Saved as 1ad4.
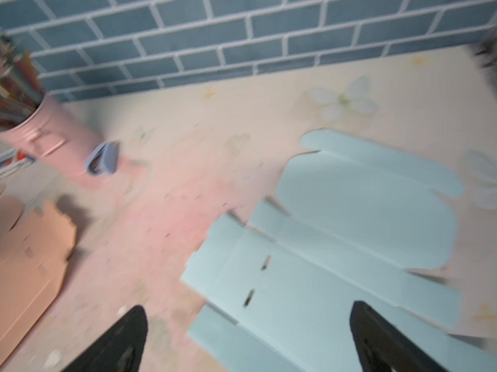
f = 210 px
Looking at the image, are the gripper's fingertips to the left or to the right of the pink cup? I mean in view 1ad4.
right
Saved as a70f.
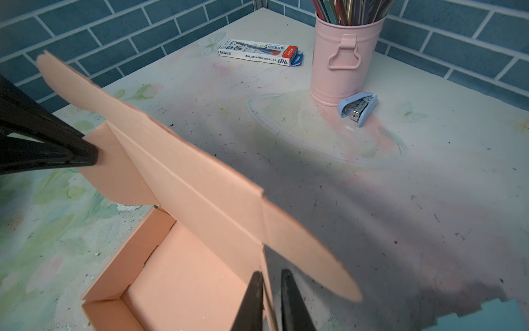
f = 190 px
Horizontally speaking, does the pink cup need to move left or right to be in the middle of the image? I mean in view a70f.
left
